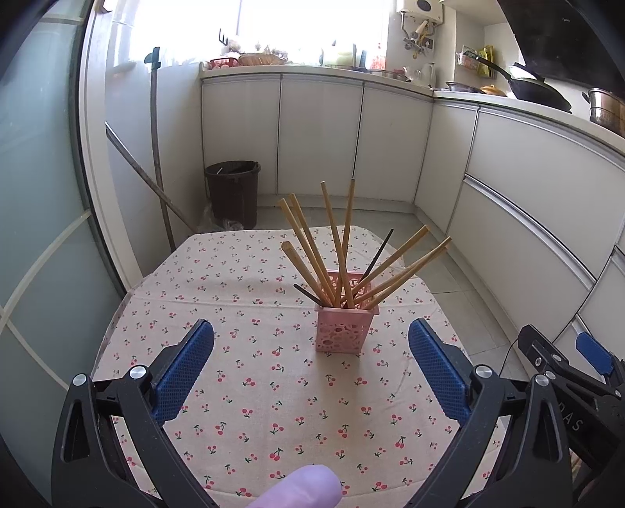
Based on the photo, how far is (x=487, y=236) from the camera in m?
0.748

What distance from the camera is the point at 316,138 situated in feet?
3.609

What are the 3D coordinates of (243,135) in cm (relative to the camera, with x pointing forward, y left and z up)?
(105.9, 33.7, 59.4)

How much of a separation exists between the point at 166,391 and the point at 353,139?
49.43 inches

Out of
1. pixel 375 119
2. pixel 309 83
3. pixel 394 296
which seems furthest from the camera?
pixel 375 119

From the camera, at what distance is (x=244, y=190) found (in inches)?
38.11

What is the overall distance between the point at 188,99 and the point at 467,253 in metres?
1.392

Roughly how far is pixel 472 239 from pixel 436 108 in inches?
28.24

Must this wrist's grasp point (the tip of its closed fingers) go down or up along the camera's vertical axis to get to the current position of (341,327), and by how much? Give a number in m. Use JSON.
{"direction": "down", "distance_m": 0.057}

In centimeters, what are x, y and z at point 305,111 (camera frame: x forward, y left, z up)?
(101.5, 3.3, 69.4)

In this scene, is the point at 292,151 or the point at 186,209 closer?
the point at 186,209

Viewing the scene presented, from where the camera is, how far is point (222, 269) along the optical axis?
46.4 centimetres

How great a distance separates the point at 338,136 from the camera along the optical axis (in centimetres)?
110.3

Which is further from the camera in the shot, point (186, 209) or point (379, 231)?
point (379, 231)

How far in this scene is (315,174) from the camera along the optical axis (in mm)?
1219

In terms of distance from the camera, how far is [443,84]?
1168 millimetres

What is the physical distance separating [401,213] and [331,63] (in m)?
1.091

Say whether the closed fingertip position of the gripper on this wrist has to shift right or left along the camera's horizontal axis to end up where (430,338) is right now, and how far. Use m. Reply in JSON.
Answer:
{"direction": "right", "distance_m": 0.051}

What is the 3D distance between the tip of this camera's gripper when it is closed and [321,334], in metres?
0.194

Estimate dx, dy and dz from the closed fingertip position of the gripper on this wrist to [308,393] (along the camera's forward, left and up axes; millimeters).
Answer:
(148, 4, -146)

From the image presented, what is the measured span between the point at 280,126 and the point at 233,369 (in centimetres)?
109.1

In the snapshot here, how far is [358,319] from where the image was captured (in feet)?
0.936

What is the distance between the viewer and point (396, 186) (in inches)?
50.56

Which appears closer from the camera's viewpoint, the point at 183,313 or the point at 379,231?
the point at 183,313

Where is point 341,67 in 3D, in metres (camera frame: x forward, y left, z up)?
(1.180, -0.188, 1.195)

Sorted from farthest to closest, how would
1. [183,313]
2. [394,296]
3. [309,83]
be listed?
[309,83] → [394,296] → [183,313]

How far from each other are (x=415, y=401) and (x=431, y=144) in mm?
1250
